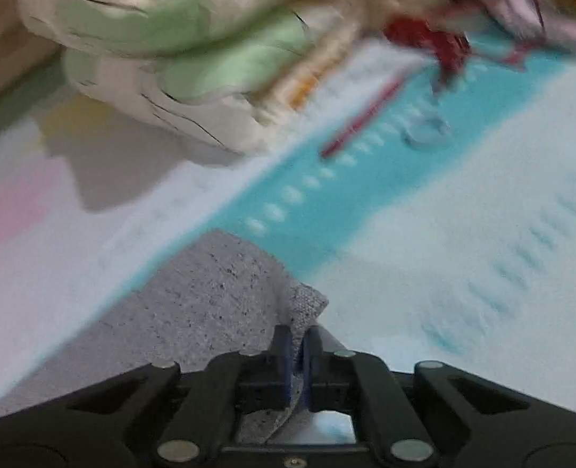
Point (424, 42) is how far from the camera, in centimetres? approx. 37.2 centimetres
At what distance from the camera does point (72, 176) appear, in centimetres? approx. 44.9 centimetres
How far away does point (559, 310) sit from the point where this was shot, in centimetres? approx. 17.7 centimetres
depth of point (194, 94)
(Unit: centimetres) approx. 31.5 centimetres
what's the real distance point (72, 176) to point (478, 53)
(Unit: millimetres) approx. 500 millimetres
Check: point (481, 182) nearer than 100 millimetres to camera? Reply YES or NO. NO
